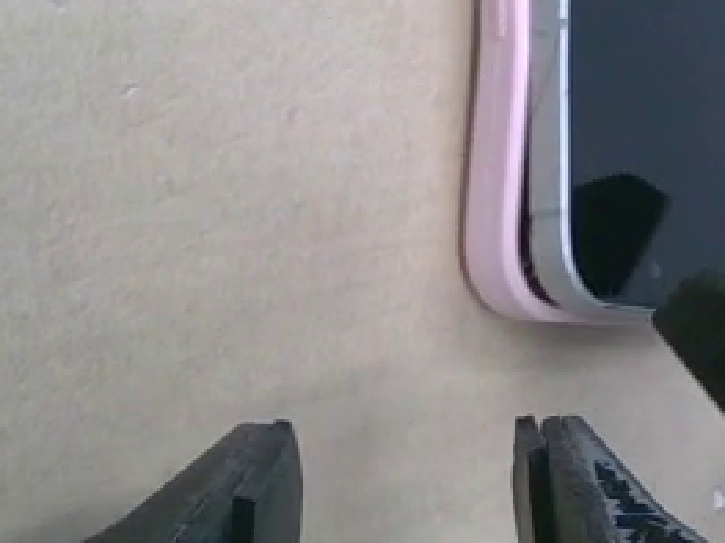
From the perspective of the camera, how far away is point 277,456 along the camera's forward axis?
141 millimetres

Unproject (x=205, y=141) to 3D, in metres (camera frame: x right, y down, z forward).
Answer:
(-0.022, -0.019, 0.173)

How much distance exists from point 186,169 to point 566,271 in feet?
0.23

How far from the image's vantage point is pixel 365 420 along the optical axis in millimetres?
196

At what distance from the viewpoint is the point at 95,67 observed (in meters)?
0.16

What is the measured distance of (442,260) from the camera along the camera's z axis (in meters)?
0.21

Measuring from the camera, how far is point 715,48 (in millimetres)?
239

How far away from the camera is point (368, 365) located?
19.6 cm

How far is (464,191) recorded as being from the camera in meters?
0.21

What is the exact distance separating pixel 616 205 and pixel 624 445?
2.33 inches

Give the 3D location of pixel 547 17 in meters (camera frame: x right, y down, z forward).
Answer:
(0.033, -0.044, 0.204)

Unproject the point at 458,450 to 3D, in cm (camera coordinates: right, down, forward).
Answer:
(1.8, 3.2, 21.1)

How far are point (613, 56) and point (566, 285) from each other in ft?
0.15

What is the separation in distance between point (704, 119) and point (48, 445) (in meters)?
0.14

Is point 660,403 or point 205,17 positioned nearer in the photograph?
point 205,17

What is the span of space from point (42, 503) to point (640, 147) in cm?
12.3

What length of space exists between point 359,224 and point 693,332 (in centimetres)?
5.7

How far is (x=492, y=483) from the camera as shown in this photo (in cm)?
21.7

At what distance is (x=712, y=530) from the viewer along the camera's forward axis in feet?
0.89
